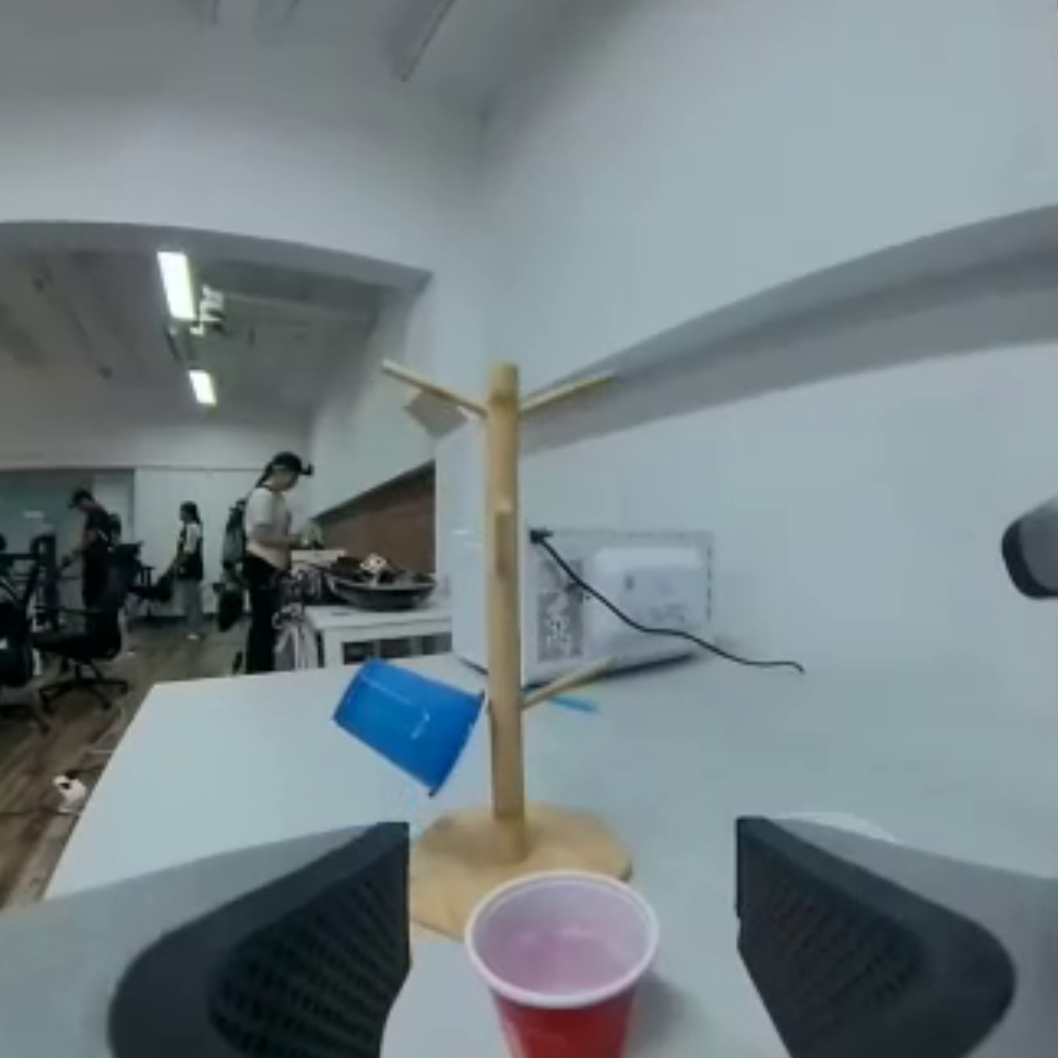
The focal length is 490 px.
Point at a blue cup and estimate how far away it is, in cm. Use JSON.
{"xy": [401, 715], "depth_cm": 26.7}
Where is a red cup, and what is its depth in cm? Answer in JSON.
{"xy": [561, 948], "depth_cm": 19.3}
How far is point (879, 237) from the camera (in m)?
0.656
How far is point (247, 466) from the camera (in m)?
5.139
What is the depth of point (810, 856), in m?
0.071
